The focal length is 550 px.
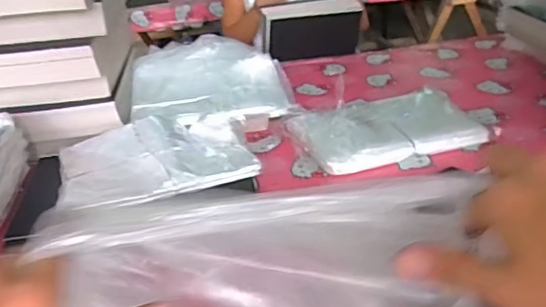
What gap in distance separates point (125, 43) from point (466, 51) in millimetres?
942

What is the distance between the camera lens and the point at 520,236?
0.26 metres

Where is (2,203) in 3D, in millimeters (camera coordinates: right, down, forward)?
(-419, 78, 844)

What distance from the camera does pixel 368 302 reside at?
325 millimetres

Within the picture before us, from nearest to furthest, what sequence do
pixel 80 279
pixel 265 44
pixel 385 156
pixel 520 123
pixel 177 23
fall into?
pixel 80 279, pixel 385 156, pixel 520 123, pixel 265 44, pixel 177 23

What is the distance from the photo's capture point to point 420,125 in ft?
3.48

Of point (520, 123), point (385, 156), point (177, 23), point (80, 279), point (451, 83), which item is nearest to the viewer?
point (80, 279)

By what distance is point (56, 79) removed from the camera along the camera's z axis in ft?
3.34

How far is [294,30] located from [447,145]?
0.69 m

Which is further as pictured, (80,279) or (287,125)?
(287,125)

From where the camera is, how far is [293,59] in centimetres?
163.4

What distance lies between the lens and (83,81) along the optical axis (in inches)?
41.32

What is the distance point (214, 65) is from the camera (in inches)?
50.75

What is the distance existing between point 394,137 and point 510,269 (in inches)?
30.67

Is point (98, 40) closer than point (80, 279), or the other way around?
point (80, 279)

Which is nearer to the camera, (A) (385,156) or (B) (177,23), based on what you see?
(A) (385,156)

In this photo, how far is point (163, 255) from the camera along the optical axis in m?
0.32

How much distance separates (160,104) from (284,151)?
0.994 feet

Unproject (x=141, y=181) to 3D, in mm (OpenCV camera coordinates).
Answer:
(-219, 47, 908)

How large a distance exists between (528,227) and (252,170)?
69.2 centimetres

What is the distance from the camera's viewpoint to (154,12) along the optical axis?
7.878 ft

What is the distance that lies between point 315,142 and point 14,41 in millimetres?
597

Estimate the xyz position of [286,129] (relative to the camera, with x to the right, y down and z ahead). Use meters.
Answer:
(0.027, -0.049, 1.107)
